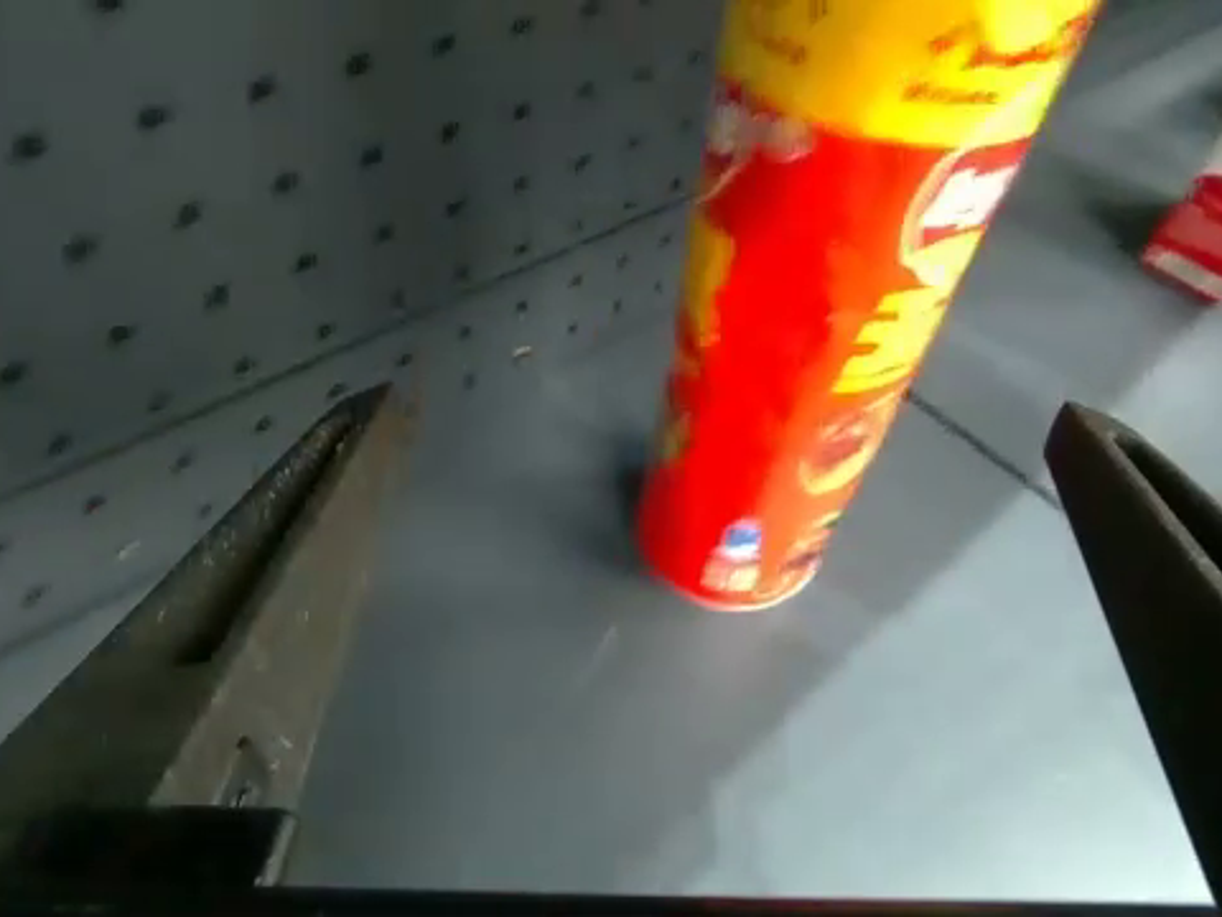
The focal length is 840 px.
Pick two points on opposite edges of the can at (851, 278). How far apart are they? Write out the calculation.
Physical size ~ 6.2 cm
Endpoints: (698, 202), (937, 321)
Size in the image = sqrt((937 - 698)**2 + (321 - 202)**2) = 267 px
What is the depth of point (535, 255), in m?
0.29
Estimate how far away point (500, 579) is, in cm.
26.9
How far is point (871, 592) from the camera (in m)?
0.29
